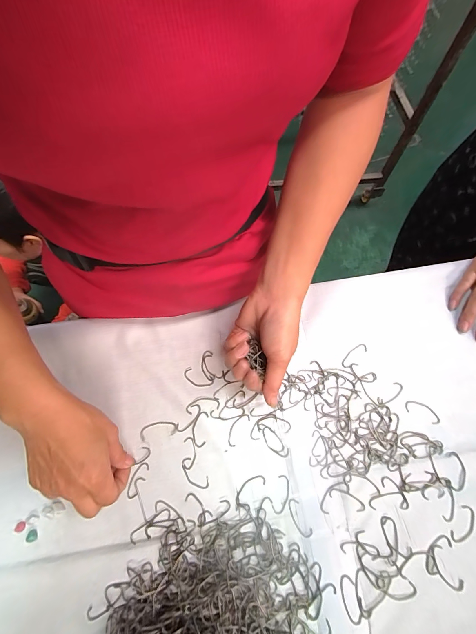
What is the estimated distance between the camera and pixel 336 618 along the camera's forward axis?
268mm

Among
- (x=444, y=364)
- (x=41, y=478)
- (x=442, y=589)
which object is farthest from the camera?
(x=444, y=364)

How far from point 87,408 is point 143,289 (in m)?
0.124

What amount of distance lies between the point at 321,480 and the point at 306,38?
0.359 m

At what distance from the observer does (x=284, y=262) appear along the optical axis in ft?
0.913

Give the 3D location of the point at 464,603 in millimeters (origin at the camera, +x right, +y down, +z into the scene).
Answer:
(219, 277, 275)

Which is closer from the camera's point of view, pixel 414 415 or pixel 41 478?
pixel 41 478

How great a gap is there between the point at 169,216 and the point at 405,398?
32.8 centimetres

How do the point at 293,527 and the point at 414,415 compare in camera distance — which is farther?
the point at 414,415

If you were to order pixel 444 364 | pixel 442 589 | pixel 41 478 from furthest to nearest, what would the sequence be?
1. pixel 444 364
2. pixel 442 589
3. pixel 41 478

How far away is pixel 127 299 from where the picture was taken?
0.997 ft

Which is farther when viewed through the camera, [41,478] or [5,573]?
[5,573]

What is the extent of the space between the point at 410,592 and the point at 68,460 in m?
0.345

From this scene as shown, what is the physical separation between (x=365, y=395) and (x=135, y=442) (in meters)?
0.273

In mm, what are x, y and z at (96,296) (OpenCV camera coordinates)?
(-152, -22, 307)

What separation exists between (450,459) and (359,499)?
11.2 centimetres

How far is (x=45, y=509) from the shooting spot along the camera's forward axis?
296 millimetres

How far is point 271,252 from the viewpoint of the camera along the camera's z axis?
0.947 feet

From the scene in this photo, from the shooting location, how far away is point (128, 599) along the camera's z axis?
0.271 meters

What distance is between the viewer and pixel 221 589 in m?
0.267

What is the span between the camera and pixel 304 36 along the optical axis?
13.2 centimetres

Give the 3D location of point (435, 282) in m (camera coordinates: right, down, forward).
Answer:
(0.273, -0.048, 0.393)

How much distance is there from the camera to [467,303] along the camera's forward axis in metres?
0.365
